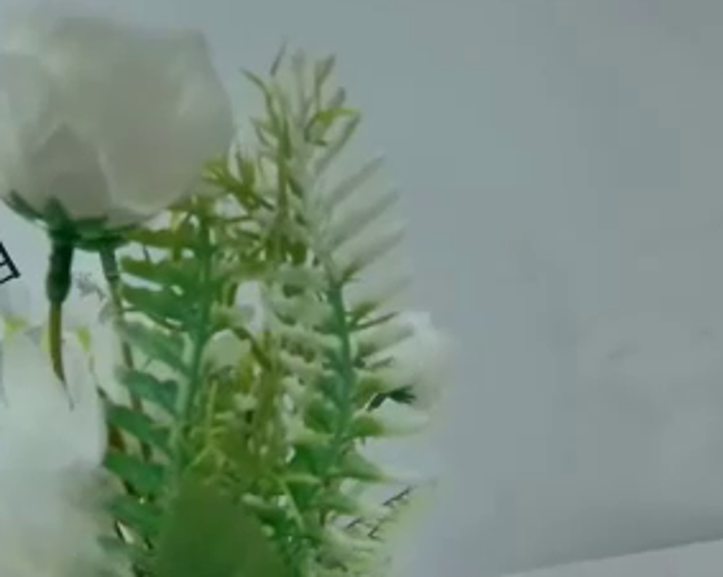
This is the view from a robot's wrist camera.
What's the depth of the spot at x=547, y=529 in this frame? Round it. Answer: Its depth is about 40 centimetres.
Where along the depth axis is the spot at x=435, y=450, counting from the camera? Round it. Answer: It's 47 centimetres away.
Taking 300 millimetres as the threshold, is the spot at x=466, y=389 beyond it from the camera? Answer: Yes
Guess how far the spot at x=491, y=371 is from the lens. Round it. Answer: That's 39 centimetres.
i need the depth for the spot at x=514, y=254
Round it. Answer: It's 34 centimetres away.
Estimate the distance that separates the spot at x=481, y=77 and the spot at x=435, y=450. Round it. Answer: Close to 39 centimetres.
